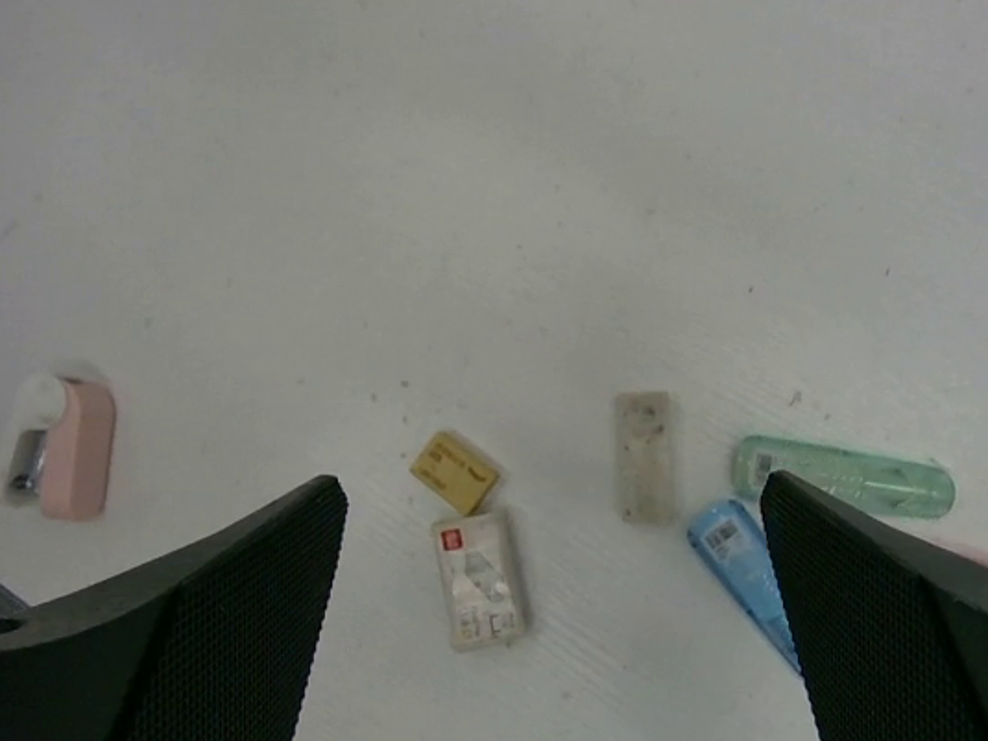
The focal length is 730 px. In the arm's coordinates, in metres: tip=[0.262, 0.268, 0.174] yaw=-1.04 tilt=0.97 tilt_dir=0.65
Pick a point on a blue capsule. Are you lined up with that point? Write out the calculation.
Blue capsule: pixel (745, 555)
Going straight down, the gripper lands at: (617, 460)
Error right in the image: about 0.051 m
Error up in the image: about -0.038 m
Image right, in the arm's axes = (cos(yaw), sin(yaw)) = (cos(-1.04), sin(-1.04)) = (0.506, -0.862)
Image up, in the arm's axes = (-sin(yaw), cos(yaw)) = (0.862, 0.506)
Move = error right * image right + error up * image up = 0.051 * (0.506, -0.862) + (-0.038) * (0.862, 0.506) = (-0.007, -0.063) m
New position = tip + move = (0.262, 0.268) + (-0.007, -0.063) = (0.255, 0.205) m
Length of the move = sqrt((-0.007)^2 + (-0.063)^2) = 0.063 m
Lined up (within 0.02 m)? 0.063 >= 0.02, so no
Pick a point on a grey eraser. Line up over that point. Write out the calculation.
Grey eraser: pixel (645, 457)
Going straight down, the gripper lands at: (617, 460)
Error right in the image: about 0.011 m
Error up in the image: about 0.001 m
Image right, in the arm's axes = (cos(yaw), sin(yaw)) = (cos(-1.04), sin(-1.04)) = (0.506, -0.862)
Image up, in the arm's axes = (-sin(yaw), cos(yaw)) = (0.862, 0.506)
Move = error right * image right + error up * image up = 0.011 * (0.506, -0.862) + 0.001 * (0.862, 0.506) = (0.006, -0.009) m
New position = tip + move = (0.262, 0.268) + (0.006, -0.009) = (0.268, 0.259) m
Length of the move = sqrt(0.006^2 + (-0.009)^2) = 0.011 m
Lined up already (within 0.02 m)? 0.011 < 0.02, so yes
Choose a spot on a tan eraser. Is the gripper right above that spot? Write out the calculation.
Tan eraser: pixel (455, 472)
Going straight down, the gripper lands at: (617, 460)
Error right in the image: about -0.069 m
Error up in the image: about -0.006 m
Image right, in the arm's axes = (cos(yaw), sin(yaw)) = (cos(-1.04), sin(-1.04)) = (0.506, -0.862)
Image up, in the arm's axes = (-sin(yaw), cos(yaw)) = (0.862, 0.506)
Move = error right * image right + error up * image up = -0.069 * (0.506, -0.862) + (-0.006) * (0.862, 0.506) = (-0.040, 0.056) m
New position = tip + move = (0.262, 0.268) + (-0.040, 0.056) = (0.222, 0.324) m
Length of the move = sqrt((-0.040)^2 + 0.056^2) = 0.069 m
Lined up (within 0.02 m)? 0.069 >= 0.02, so no
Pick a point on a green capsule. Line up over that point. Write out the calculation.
Green capsule: pixel (844, 477)
Going straight down, the gripper lands at: (617, 460)
Error right in the image: about 0.090 m
Error up in the image: about -0.007 m
Image right, in the arm's axes = (cos(yaw), sin(yaw)) = (cos(-1.04), sin(-1.04)) = (0.506, -0.862)
Image up, in the arm's axes = (-sin(yaw), cos(yaw)) = (0.862, 0.506)
Move = error right * image right + error up * image up = 0.090 * (0.506, -0.862) + (-0.007) * (0.862, 0.506) = (0.040, -0.081) m
New position = tip + move = (0.262, 0.268) + (0.040, -0.081) = (0.302, 0.187) m
Length of the move = sqrt(0.040^2 + (-0.081)^2) = 0.090 m
Lined up already (within 0.02 m)? 0.090 >= 0.02, so no
